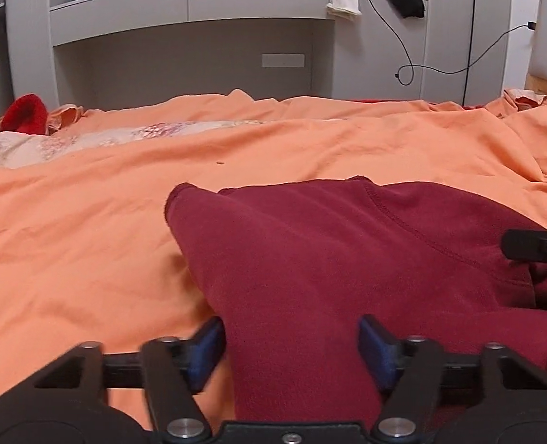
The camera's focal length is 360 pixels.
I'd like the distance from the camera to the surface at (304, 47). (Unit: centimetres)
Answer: 200.0 cm, roughly.
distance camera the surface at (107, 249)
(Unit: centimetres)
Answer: Close to 28.2 cm.
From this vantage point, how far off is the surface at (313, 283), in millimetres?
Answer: I'd say 172 mm.
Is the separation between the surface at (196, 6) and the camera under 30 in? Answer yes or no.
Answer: no
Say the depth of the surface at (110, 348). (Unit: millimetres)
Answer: Looks like 191 mm.
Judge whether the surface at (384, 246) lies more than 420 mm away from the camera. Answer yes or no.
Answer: no
